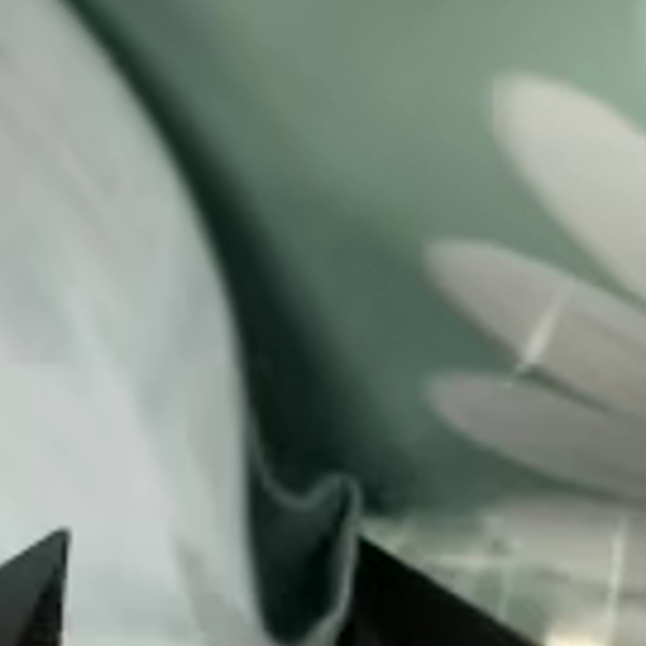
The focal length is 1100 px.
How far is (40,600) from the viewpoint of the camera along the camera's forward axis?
0.160 meters

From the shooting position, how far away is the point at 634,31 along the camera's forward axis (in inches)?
4.45

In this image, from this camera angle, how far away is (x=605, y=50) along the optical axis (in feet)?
0.380

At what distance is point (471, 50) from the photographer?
0.403ft

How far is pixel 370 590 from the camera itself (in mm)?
170

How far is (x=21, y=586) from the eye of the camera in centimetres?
15.9

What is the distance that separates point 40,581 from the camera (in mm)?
162
